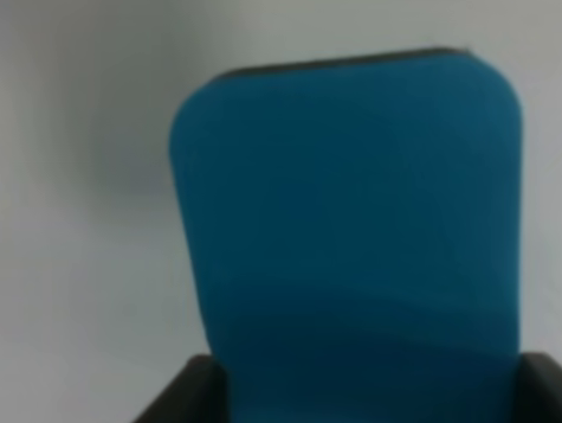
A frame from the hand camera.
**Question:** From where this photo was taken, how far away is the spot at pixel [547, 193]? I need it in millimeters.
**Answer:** Approximately 222 millimeters.

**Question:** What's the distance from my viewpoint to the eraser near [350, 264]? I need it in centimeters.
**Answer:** I'd say 11.5 centimeters.

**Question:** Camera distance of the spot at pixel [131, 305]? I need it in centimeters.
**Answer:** Its depth is about 24.5 centimeters.

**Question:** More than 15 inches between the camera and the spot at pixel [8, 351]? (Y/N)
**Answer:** N.

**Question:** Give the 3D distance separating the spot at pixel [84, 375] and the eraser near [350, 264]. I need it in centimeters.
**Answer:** About 16.3 centimeters, straight-line.

